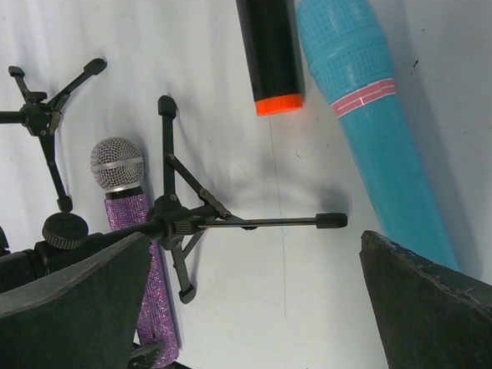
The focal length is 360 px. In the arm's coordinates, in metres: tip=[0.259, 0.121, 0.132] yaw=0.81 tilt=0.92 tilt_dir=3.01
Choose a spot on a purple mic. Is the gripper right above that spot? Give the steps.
Purple mic: pixel (116, 157)
Spot straight below the gripper: (362, 197)
Error right in the picture ≈ -0.231 m
Error up in the picture ≈ 0.018 m
Picture right, in the arm's axes = (cos(yaw), sin(yaw)) = (cos(0.81), sin(0.81)) = (0.689, 0.724)
Picture up, in the arm's axes = (-sin(yaw), cos(yaw)) = (-0.724, 0.689)
Move = error right × picture right + error up × picture up = -0.231 × (0.689, 0.724) + 0.018 × (-0.724, 0.689) = (-0.172, -0.155) m
New position = tip + move = (0.259, 0.121) + (-0.172, -0.155) = (0.087, -0.034) m
Length of the move = √((-0.172)² + (-0.155)²) = 0.232 m
Lined up (within 0.02 m)? 0.232 ≥ 0.02, so no
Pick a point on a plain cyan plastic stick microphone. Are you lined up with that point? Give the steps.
Plain cyan plastic stick microphone: pixel (343, 38)
Spot straight below the gripper: (362, 197)
Error right in the picture ≈ 0.001 m
Error up in the picture ≈ 0.092 m
Picture right, in the arm's axes = (cos(yaw), sin(yaw)) = (cos(0.81), sin(0.81)) = (0.689, 0.724)
Picture up, in the arm's axes = (-sin(yaw), cos(yaw)) = (-0.724, 0.689)
Move = error right × picture right + error up × picture up = 0.001 × (0.689, 0.724) + 0.092 × (-0.724, 0.689) = (-0.066, 0.064) m
New position = tip + move = (0.259, 0.121) + (-0.066, 0.064) = (0.193, 0.185) m
Length of the move = √((-0.066)² + 0.064²) = 0.092 m
Lined up (within 0.02 m)? 0.092 ≥ 0.02, so no
